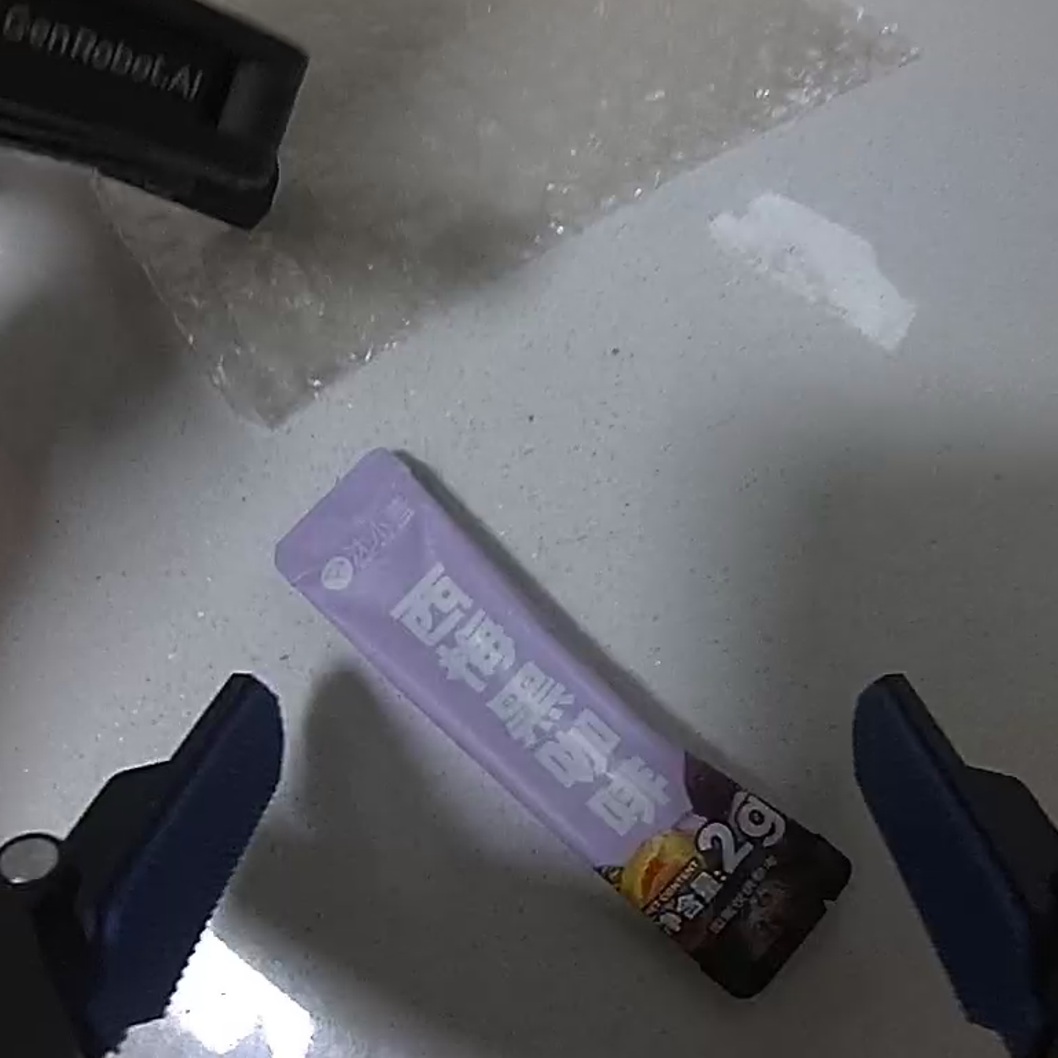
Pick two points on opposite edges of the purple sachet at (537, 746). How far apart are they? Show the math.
Actual size ≈ 2.2 cm
Endpoints: (503, 785), (599, 678)
Size in the image = √((599 - 503)² + (785 - 678)²) = 144 px
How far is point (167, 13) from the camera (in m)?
0.084
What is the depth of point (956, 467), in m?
0.141
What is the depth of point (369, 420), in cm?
14.6
